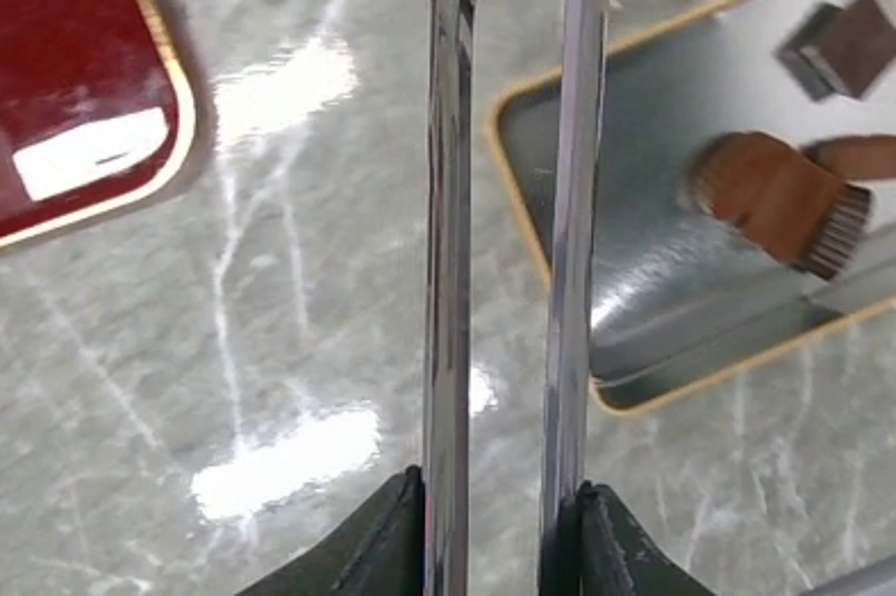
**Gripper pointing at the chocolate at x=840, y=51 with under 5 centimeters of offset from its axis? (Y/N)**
N.

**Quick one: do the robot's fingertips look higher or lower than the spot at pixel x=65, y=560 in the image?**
Higher.

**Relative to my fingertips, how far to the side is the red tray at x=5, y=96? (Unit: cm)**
17.8 centimeters left.

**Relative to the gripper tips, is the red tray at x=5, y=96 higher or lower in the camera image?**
Higher.

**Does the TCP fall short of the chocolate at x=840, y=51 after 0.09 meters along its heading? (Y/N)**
Y.

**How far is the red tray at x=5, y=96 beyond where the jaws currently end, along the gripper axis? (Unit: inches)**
Approximately 7.3 inches.

